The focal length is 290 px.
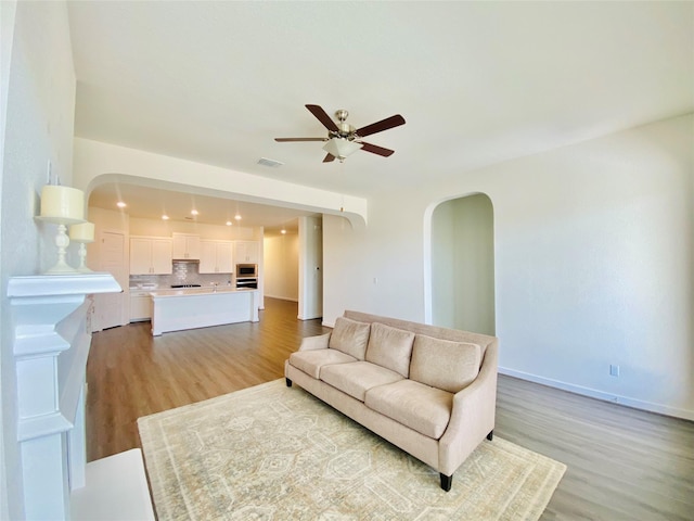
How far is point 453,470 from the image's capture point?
6.24ft

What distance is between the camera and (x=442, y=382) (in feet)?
8.01

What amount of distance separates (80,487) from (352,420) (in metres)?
1.95

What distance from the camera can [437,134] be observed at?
3.12 m

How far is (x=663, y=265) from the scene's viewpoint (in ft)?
9.50

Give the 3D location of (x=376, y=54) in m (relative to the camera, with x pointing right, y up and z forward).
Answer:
(0.20, 1.39, 1.97)

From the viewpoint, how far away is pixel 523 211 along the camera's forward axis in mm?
3785

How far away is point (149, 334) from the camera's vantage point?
19.7ft

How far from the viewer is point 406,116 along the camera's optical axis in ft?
9.06

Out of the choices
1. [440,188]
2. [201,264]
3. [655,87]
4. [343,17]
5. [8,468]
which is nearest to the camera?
[8,468]

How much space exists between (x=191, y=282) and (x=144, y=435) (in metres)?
6.98

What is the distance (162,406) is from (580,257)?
16.0 ft

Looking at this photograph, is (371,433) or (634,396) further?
(634,396)

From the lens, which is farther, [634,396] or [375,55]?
[634,396]

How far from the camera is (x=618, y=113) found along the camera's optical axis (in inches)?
108

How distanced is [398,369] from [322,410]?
2.91 ft

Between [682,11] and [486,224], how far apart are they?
3.55 metres

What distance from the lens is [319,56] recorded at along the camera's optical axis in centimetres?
199

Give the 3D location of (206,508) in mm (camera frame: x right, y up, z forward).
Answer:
(-858, -1514, 1775)

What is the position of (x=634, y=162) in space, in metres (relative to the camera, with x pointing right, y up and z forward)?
(3.01, 1.03, 3.04)

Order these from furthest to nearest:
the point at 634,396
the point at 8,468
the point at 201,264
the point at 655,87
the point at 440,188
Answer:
the point at 201,264, the point at 440,188, the point at 634,396, the point at 655,87, the point at 8,468

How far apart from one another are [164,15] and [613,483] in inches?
161
